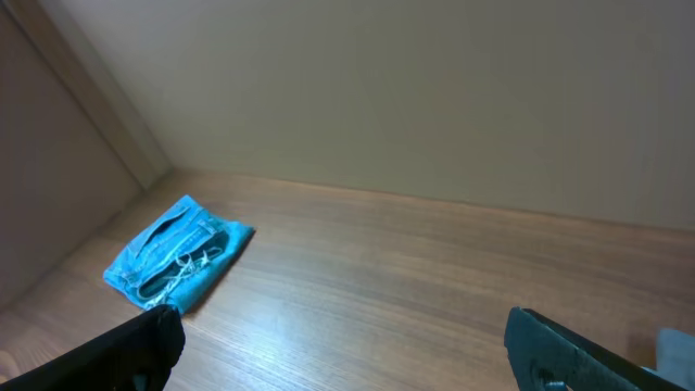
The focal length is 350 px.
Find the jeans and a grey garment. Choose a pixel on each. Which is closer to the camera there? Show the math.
Jeans: at (169, 264), depth: about 62.5 cm
Grey garment: at (677, 342), depth: about 36.8 cm
Comparison: 36.8 < 62.5
Closer: grey garment
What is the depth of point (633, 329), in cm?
41.6
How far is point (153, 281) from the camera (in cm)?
60.6
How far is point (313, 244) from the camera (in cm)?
65.7
